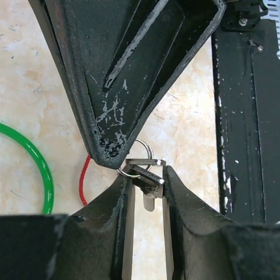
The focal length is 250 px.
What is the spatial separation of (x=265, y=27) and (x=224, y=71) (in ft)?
0.380

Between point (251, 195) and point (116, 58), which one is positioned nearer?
point (116, 58)

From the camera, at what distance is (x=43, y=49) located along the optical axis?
0.375 metres

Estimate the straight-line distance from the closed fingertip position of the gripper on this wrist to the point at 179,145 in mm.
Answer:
235

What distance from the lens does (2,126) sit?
0.339 m

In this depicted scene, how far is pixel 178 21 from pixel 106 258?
9.0cm

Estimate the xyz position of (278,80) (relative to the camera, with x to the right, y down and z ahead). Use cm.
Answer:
(23.2, -9.9, 41.1)

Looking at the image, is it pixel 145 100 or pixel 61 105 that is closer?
pixel 145 100

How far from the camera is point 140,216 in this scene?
0.355 meters

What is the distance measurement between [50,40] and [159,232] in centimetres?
31.7

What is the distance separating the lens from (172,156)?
0.374 meters

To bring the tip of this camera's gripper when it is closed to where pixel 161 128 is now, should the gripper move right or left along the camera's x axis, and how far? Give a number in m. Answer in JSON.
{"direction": "right", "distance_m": 0.027}

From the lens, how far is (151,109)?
0.108 metres

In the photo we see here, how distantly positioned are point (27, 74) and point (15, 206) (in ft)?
0.606

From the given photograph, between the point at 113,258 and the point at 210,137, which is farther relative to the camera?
the point at 210,137

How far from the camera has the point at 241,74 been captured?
40.6 cm

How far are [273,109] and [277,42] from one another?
0.398 feet

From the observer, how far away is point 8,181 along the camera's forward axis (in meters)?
0.341

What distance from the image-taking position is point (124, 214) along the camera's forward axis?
0.100m

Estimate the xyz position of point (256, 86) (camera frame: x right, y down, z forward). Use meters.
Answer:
(0.190, -0.088, 0.404)

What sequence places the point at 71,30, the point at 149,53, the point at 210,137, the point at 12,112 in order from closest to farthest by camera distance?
the point at 71,30 → the point at 149,53 → the point at 12,112 → the point at 210,137

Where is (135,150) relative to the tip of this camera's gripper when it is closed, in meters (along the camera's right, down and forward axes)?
(-0.012, -0.004, 0.220)

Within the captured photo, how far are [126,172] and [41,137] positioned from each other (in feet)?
0.856

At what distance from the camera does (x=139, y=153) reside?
0.368 meters

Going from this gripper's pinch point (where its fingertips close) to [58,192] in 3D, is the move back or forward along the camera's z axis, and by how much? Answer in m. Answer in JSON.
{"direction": "forward", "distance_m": 0.197}

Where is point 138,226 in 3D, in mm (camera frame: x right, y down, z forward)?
(-3, 121, 352)

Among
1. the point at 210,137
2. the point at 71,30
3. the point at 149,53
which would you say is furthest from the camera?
the point at 210,137
